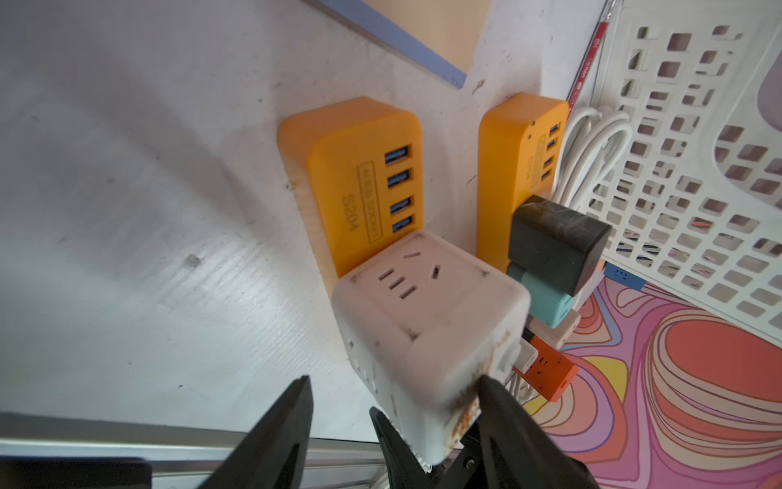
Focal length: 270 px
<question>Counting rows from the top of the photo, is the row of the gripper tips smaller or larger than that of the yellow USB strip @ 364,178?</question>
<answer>Larger.</answer>
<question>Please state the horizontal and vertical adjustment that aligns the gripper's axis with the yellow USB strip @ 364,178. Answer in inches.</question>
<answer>Left by 0.4 inches and up by 2.4 inches.</answer>
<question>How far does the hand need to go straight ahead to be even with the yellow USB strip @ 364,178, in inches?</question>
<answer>Approx. 1.6 inches.</answer>
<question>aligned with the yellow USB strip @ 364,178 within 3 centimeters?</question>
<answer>No.</answer>
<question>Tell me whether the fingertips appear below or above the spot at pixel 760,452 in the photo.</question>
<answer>Above.</answer>
